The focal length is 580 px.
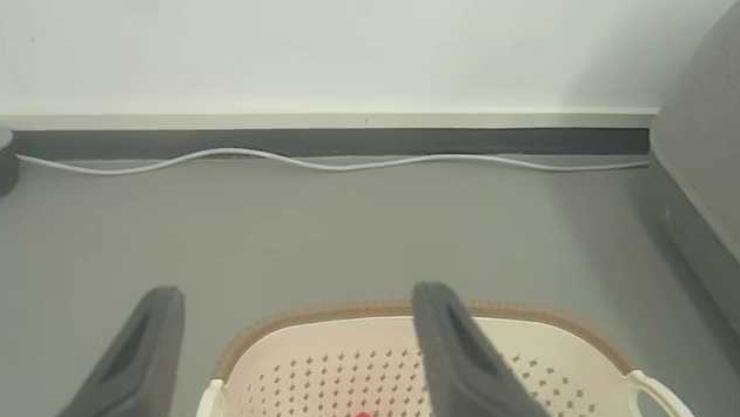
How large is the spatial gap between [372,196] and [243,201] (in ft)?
0.563

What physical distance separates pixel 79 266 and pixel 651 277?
0.684m

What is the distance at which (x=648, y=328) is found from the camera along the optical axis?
0.661 meters

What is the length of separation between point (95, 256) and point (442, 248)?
0.418 meters

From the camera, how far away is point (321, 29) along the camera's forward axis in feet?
2.312

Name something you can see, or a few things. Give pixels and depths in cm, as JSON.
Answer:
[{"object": "basket", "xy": [590, 399], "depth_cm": 44.7}]

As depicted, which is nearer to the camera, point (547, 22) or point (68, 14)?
point (68, 14)

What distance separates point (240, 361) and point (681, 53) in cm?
72.5

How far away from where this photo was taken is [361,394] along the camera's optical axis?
490 mm

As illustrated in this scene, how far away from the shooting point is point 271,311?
0.614 metres

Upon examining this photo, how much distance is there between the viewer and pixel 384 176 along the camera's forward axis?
808 millimetres

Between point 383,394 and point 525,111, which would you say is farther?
point 525,111

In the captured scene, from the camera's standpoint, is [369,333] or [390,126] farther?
[390,126]

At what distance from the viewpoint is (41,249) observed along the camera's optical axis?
25.20 inches

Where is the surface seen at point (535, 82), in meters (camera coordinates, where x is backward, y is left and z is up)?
(-0.811, -0.222, 0.168)

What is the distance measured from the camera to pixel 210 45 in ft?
2.278

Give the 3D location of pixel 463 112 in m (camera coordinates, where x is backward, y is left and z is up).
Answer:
(-0.820, -0.129, 0.131)

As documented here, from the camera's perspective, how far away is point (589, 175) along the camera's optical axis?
34.02 inches
